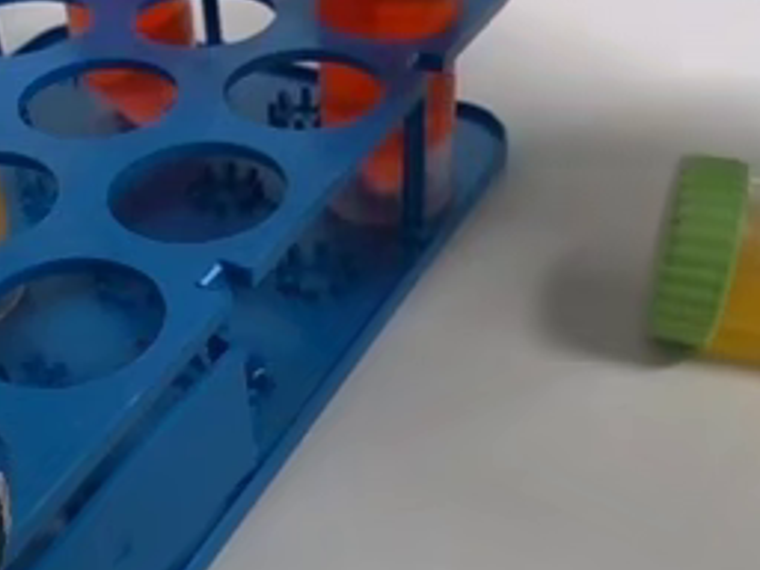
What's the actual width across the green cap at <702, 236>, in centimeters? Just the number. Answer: 1.2
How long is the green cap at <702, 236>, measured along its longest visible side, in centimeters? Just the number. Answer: 3.4
